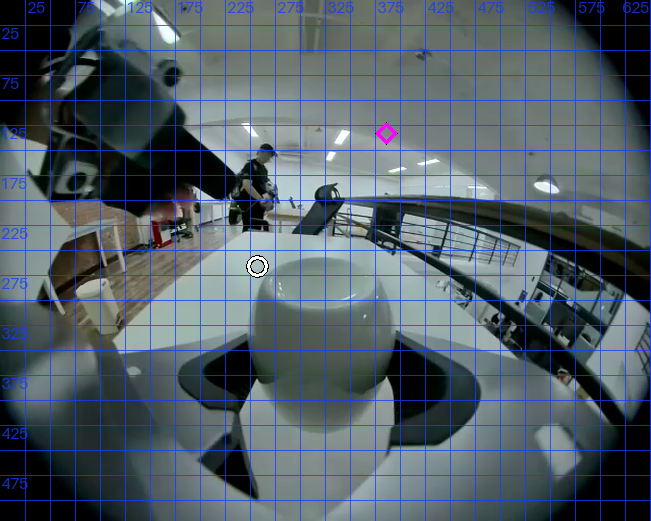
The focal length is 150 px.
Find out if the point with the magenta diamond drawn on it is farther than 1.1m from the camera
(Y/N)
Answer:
Y
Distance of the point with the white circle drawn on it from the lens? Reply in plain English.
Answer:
It's roughly 0.37m from the lens.
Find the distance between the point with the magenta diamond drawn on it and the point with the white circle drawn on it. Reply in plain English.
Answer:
Roughly 2.89m in a straight line.
